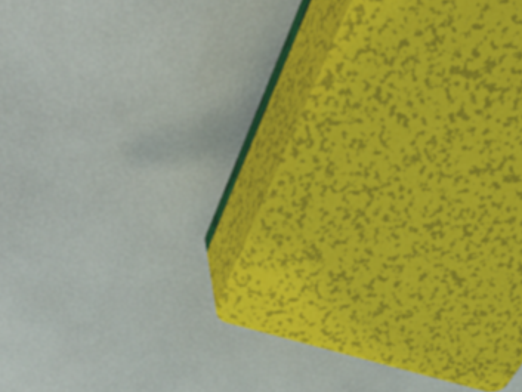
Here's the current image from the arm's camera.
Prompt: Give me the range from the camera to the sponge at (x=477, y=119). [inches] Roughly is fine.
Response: 5 in

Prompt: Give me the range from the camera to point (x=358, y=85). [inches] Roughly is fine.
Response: 5 in

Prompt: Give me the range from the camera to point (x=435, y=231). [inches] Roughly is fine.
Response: 6 in

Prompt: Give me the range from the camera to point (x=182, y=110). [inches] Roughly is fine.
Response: 6 in

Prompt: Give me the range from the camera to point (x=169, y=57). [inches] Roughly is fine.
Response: 6 in

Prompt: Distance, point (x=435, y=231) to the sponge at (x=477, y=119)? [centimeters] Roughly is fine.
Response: 2 cm

